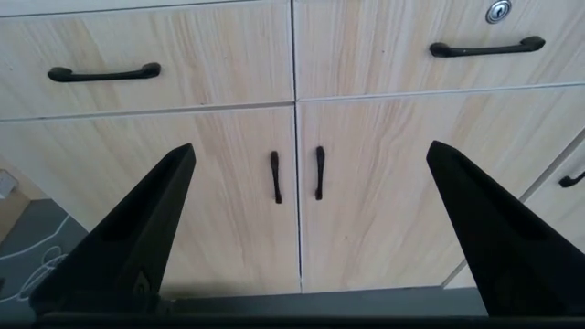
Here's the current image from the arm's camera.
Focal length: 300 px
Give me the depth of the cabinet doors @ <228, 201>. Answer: 50.5 cm
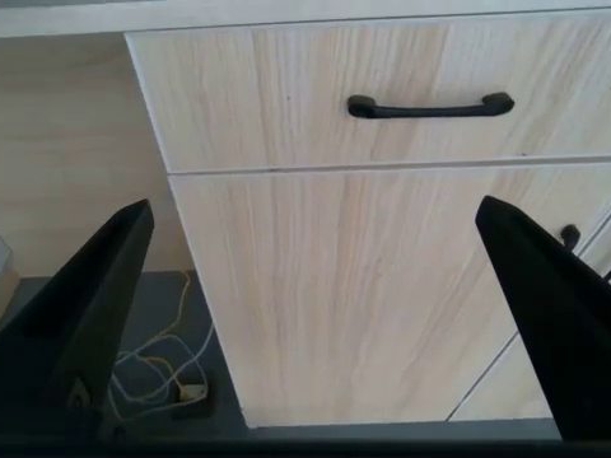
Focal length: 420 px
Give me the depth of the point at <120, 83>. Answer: 86.5 cm
